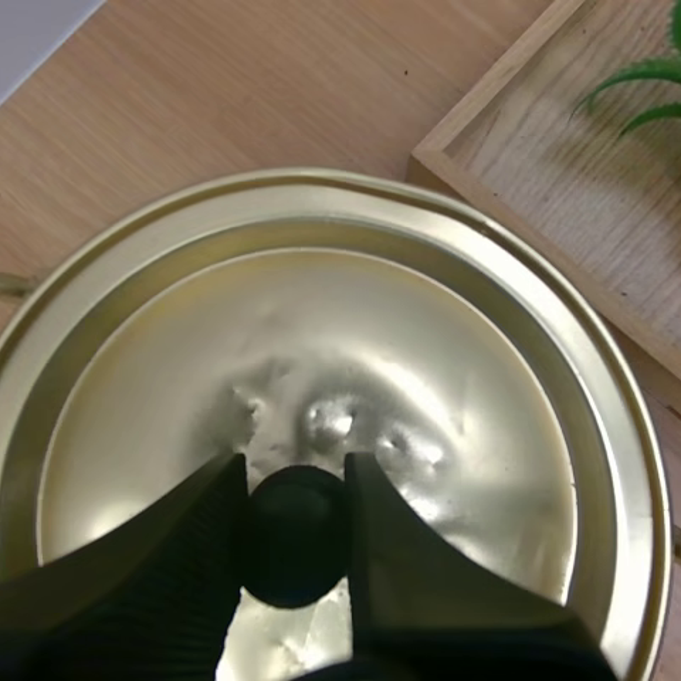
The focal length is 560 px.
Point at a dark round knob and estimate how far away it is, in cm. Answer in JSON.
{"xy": [292, 558], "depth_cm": 11.3}
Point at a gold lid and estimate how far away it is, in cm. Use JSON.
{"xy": [334, 355], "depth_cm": 14.1}
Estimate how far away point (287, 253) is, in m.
0.143
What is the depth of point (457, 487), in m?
0.137
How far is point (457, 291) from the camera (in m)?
0.141
